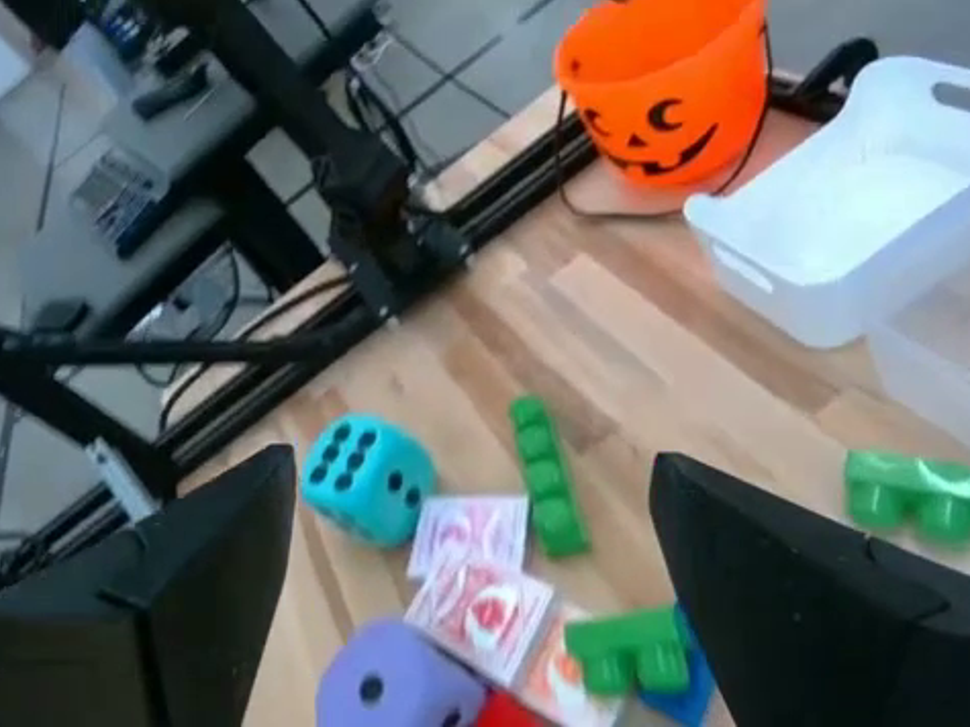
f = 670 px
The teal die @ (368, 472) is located 39.9 centimeters from the end effector's fingertips.
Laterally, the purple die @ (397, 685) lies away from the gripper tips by 2.1 centimeters to the left.
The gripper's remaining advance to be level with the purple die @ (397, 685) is 20.1 centimeters.
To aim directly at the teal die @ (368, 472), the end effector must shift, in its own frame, down.
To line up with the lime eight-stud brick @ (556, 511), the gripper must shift right.
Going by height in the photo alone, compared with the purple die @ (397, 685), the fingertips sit higher.
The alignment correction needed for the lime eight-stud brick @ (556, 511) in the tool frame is 8.7 centimeters to the right and 20.0 centimeters down.
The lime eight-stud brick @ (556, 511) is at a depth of 45.6 centimeters.
